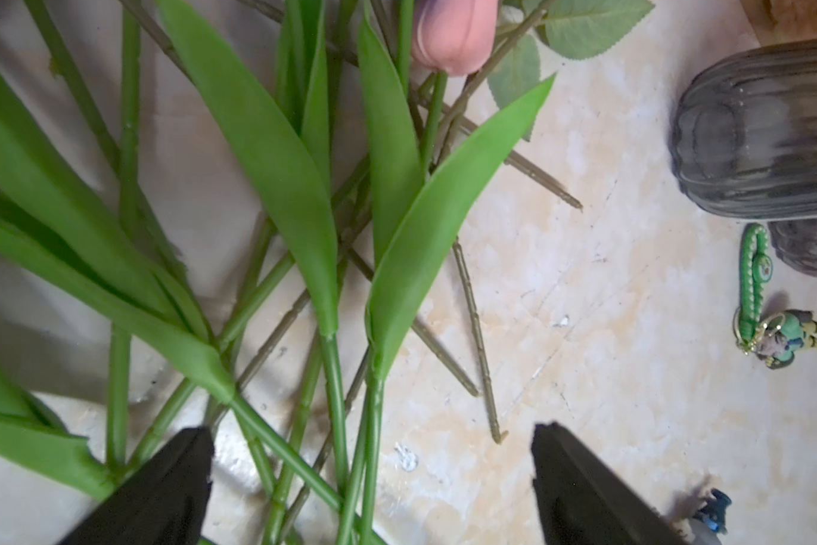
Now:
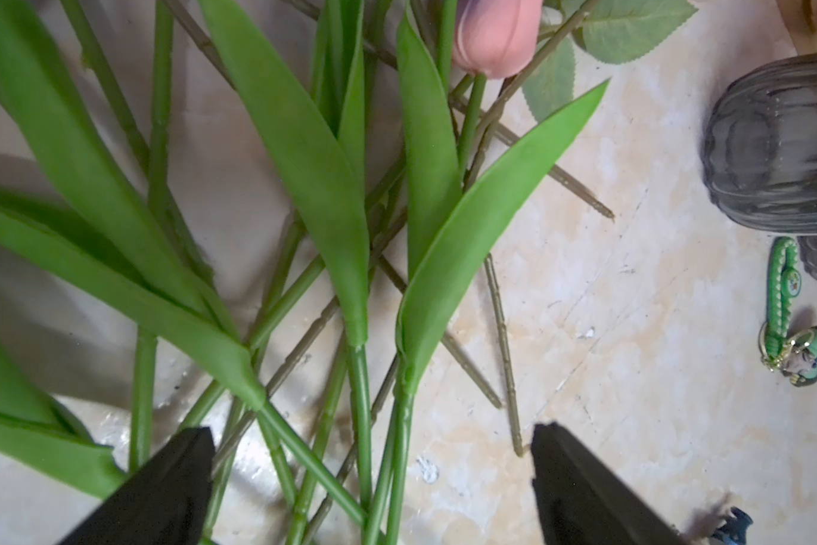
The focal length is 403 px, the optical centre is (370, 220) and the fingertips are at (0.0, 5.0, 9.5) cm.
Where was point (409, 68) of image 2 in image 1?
[369, 67]
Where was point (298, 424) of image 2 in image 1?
[275, 416]
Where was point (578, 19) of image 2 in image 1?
[537, 17]
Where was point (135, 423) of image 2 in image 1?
[111, 417]
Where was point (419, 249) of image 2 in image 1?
[384, 239]
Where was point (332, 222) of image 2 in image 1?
[298, 217]
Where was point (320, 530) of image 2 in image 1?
[299, 518]
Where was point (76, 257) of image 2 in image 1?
[43, 257]
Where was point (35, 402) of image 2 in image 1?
[10, 396]
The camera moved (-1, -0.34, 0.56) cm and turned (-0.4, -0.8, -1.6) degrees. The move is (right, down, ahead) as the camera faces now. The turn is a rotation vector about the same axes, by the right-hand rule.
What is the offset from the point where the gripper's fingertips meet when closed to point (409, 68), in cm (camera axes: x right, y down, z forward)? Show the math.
Match in image 1: (369, 67)
Lens distortion: small
Without the rotation = (369, 67) rotated by (0.4, 0.8, 1.6) degrees = (379, 64)
Disparity in x = 379 − 409 = -30 px
Pixels from centre = 379 − 370 = 9 px
Depth = (focal length × move right − pixels from centre × move ahead) / disparity = (403 × (-1) − 9 × 0.56) / (-30) = (-403 − 5.04) / (-30) = -408.04 / (-30) = 13.6 cm
Right of the camera ≈ 1.3 cm
Down from the camera ≈ -4.8 cm
Offset = (right, down, depth) − fingertips = (1.3, -4.8, 13.6) − (0.0, 5.0, 9.5) = (1.3, -9.8, 4.1) cm
If I closed now, would that point be between the fingertips? no
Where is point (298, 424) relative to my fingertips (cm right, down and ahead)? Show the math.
Match in image 1: (275, 416)
Lens distortion: small
Without the rotation = (275, 416) rotated by (0.4, 0.8, 1.6) degrees = (276, 409)
Disparity in x = 276 − 298 = -22 px
Pixels from centre = 276 − 370 = -94 px
Depth = (focal length × move right − pixels from centre × move ahead) / disparity = (403 × (-1) − (-94) × 0.56) / (-22) = (-403 − (-52.64)) / (-22) = -350.36 / (-22) = 15.9 cm
Right of the camera ≈ -2.9 cm
Down from the camera ≈ 7.6 cm
Offset = (right, down, depth) − fingertips = (-2.9, 7.6, 15.9) − (0.0, 5.0, 9.5) = (-2.9, 2.6, 6.4) cm
If I closed now, would that point be between the fingertips? no
